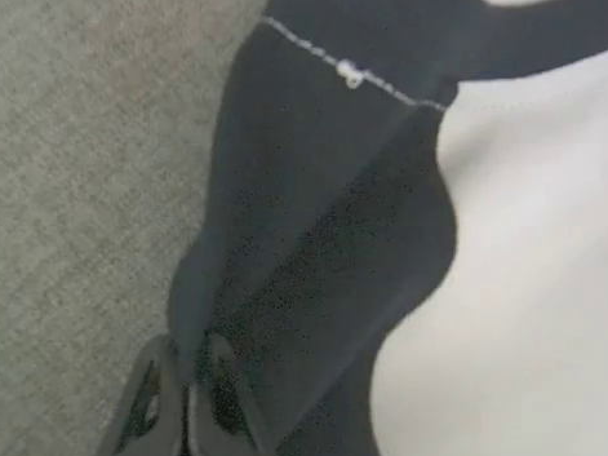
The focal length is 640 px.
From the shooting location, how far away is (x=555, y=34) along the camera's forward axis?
15.6 centimetres

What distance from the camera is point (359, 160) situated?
132 mm

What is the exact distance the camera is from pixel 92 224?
0.404 feet

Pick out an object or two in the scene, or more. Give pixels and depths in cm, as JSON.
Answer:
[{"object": "garment", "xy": [315, 240], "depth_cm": 12.5}]

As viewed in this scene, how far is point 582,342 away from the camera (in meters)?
0.142

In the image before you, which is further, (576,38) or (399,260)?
(576,38)

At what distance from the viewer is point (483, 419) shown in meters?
0.130

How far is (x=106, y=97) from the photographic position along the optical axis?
13.1cm

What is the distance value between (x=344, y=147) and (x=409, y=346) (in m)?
0.041

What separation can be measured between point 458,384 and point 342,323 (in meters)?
0.028

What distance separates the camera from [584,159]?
0.150 m

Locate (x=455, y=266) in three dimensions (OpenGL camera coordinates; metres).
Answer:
(0.030, -0.008, -0.134)

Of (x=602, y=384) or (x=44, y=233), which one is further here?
(x=602, y=384)

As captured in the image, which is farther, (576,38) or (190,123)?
(576,38)

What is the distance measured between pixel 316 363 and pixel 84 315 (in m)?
0.045

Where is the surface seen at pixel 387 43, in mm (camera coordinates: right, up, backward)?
(17, 39, -141)

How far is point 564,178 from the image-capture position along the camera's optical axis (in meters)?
0.147

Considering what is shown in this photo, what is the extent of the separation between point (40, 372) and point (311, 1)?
0.095m
